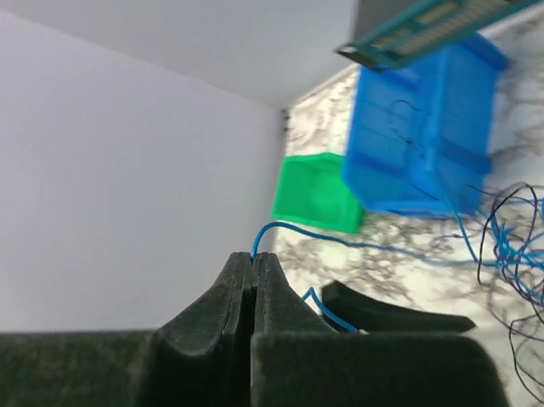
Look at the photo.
1. Quick sanity check: the point at [3, 330] more than 500 mm out from the camera?
1: Yes
2: No
1
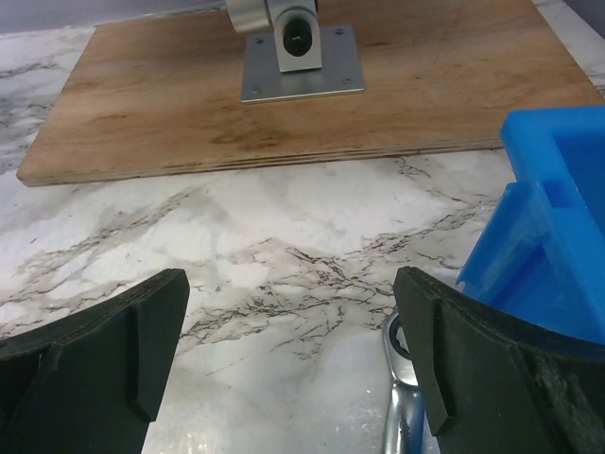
2. Quick sanity check: the metal mount near [298, 51] more than 100 mm out from the camera?
1: No
2: Yes
2
